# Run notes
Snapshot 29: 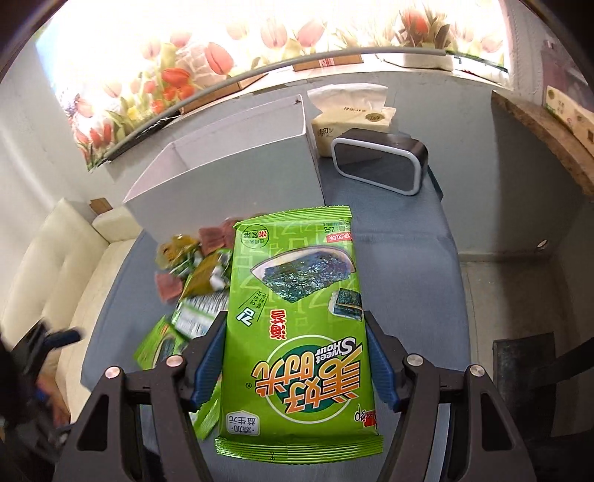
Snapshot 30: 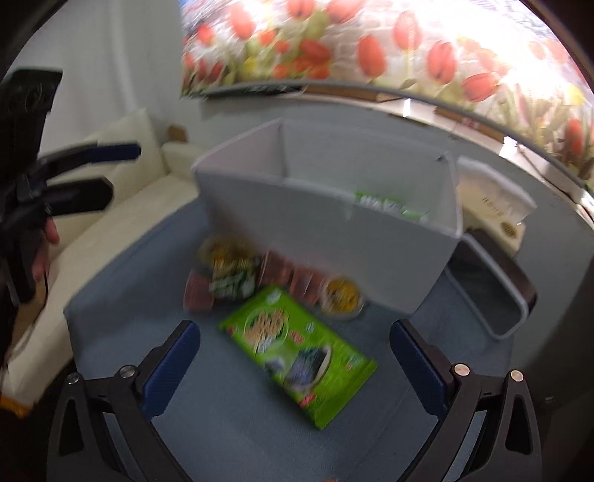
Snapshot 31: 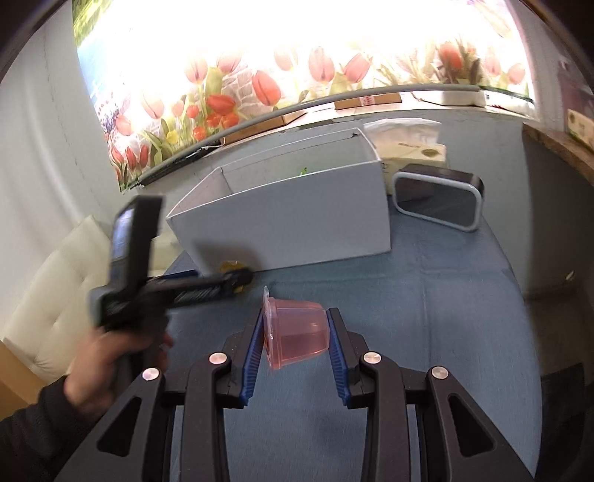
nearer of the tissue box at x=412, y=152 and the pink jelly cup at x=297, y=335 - The pink jelly cup
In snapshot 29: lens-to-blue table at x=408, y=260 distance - 222 mm
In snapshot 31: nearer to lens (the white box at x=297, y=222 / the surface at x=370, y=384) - The surface at x=370, y=384
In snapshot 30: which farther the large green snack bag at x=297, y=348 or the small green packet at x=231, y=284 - The small green packet
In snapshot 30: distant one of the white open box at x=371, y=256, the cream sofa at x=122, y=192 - The cream sofa
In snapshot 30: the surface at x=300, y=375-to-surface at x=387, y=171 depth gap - 142 mm
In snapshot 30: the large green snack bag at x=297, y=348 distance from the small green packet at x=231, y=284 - 99 mm
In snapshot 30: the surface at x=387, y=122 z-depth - 399 mm
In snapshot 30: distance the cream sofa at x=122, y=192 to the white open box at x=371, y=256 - 1300 mm
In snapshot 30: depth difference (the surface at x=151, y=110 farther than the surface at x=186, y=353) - 877 mm
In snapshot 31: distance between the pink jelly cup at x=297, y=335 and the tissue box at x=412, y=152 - 336 mm
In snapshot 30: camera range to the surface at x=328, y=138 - 335 mm
